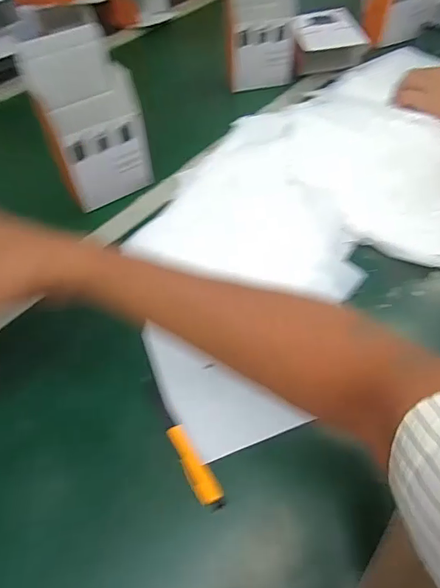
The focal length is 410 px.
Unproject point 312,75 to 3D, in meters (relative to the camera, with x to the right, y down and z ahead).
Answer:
(0.163, -0.386, 0.727)

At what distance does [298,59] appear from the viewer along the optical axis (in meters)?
0.713

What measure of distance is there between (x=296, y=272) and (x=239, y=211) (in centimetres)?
11.0

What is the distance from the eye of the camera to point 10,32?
781mm

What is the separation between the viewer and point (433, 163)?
524 mm

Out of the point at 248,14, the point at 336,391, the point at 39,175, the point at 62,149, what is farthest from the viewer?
the point at 39,175

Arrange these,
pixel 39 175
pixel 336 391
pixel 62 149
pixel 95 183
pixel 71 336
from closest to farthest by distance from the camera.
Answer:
pixel 336 391 → pixel 71 336 → pixel 62 149 → pixel 95 183 → pixel 39 175

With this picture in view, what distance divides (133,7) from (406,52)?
57.8 centimetres

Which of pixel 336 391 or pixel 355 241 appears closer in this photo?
pixel 336 391

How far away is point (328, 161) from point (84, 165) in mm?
306

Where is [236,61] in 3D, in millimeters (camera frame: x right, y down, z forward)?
(28, -389, 688)

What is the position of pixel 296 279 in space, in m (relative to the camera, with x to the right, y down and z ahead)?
(0.084, -0.016, 0.455)

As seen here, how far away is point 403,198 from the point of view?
1.652 feet

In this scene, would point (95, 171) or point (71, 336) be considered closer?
point (71, 336)

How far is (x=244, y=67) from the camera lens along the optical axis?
694mm

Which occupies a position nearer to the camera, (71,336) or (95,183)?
(71,336)

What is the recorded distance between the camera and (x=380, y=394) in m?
0.227

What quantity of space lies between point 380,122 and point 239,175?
208 millimetres

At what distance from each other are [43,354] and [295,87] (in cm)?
61.7

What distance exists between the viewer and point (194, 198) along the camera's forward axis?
1.728ft

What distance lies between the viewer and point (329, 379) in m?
0.236

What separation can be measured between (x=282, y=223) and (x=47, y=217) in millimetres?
596

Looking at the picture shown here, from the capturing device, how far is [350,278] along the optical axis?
435 millimetres
